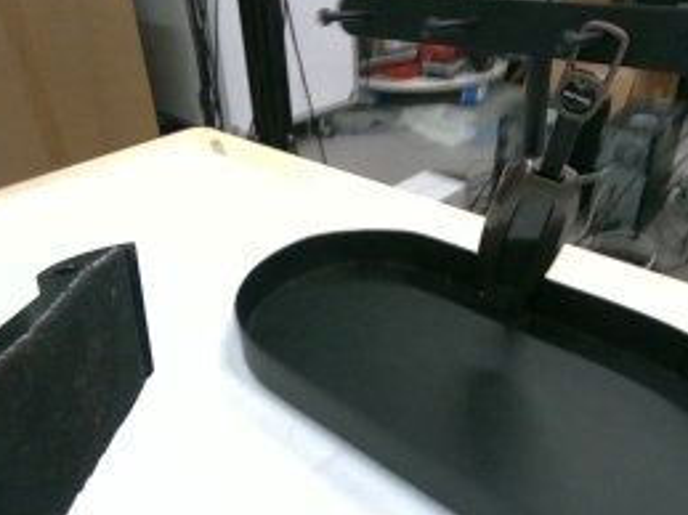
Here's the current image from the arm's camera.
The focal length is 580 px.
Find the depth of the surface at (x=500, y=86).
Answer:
3.12 m
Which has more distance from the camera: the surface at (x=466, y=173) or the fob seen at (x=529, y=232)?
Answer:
the surface at (x=466, y=173)
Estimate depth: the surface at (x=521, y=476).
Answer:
0.27 m
